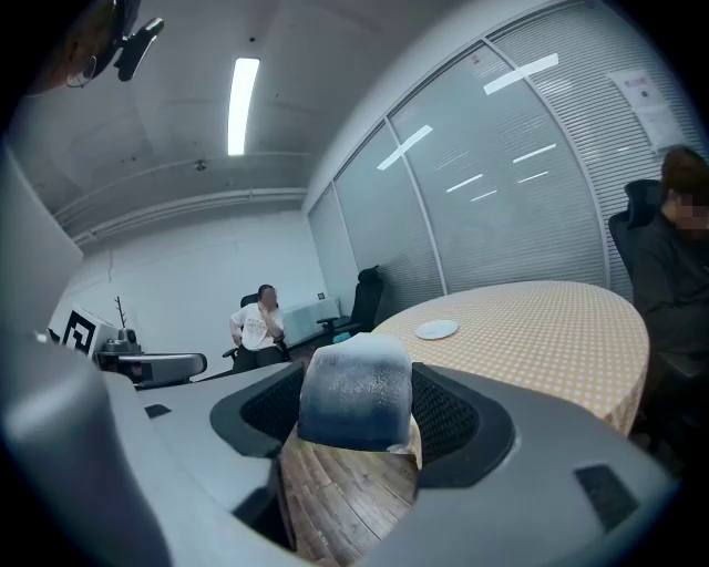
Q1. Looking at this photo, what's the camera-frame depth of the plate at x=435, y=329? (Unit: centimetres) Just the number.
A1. 55.2

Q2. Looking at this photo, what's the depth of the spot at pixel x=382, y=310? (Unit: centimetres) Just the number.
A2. 188.4

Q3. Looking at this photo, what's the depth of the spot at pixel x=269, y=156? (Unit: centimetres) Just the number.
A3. 222.0

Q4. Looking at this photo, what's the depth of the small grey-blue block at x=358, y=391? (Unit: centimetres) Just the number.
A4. 7.9

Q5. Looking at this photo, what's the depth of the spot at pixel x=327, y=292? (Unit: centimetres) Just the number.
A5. 293.3

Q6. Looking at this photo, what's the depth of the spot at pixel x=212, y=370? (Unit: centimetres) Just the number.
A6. 196.0

